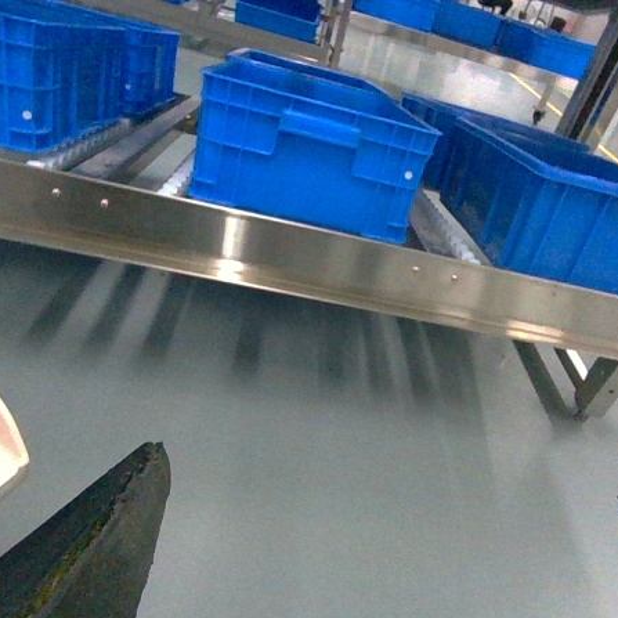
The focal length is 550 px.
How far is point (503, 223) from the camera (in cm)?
86.1
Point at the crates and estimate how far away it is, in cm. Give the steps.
Location: (317, 145)
Endpoints: (199, 119), (423, 169)
Size in pixels = sqrt((423 - 199)^2 + (169 - 119)^2) = 230 px
Physical size ≈ 29.3 cm
Depth = focal length * physical size / size in pixels = 550 * 29.3 / 230 = 70.1 cm
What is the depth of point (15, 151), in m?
0.738
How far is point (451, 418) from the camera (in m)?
1.024
